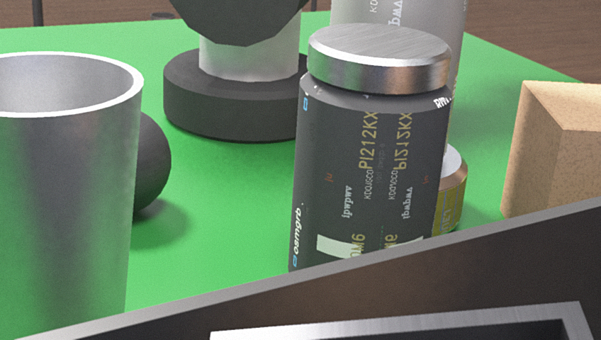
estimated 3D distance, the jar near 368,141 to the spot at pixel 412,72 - 31mm
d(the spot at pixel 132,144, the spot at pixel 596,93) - 250mm
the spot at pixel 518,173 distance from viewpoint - 429mm
